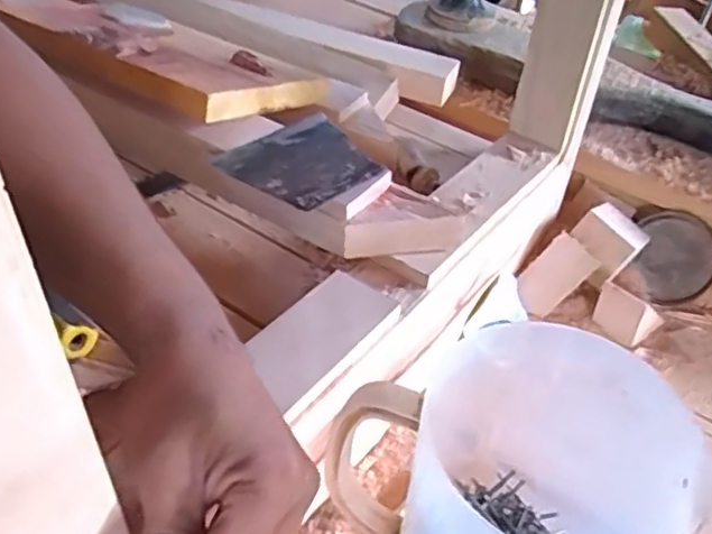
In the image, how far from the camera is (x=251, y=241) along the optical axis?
0.572m

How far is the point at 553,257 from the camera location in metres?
0.653

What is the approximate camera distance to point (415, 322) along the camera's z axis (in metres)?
0.490

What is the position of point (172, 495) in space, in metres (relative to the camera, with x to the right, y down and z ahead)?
(-0.075, 0.093, 0.280)

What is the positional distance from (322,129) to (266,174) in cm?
7.3

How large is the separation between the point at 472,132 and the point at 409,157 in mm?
138

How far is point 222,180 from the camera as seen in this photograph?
1.755 feet

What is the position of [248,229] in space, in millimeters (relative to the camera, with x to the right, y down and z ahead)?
(-92, -32, 584)

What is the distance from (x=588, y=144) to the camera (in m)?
0.742

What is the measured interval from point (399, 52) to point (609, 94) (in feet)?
0.809

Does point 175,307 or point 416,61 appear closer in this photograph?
point 175,307

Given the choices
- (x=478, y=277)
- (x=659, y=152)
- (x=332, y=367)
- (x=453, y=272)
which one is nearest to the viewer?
(x=332, y=367)

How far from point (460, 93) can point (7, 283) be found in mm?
688

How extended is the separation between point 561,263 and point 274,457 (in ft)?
1.454

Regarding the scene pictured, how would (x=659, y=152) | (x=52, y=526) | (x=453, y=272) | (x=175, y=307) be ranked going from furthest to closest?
(x=659, y=152)
(x=453, y=272)
(x=175, y=307)
(x=52, y=526)

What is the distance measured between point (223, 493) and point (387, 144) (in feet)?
1.364

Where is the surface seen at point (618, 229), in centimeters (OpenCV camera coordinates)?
(25.6, -3.7, 65.4)

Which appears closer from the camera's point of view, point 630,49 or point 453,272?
point 453,272

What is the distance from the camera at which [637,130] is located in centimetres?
77.6

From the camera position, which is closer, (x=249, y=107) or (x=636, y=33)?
(x=249, y=107)

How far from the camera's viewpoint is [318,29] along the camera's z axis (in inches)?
32.62

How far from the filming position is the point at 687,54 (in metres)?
0.897

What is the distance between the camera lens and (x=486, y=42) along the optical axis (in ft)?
2.669
